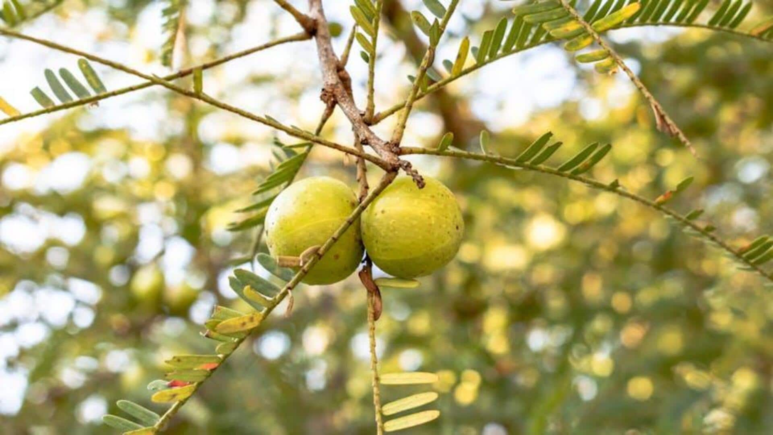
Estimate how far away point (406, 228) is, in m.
0.462
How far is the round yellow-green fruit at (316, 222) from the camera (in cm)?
46.5
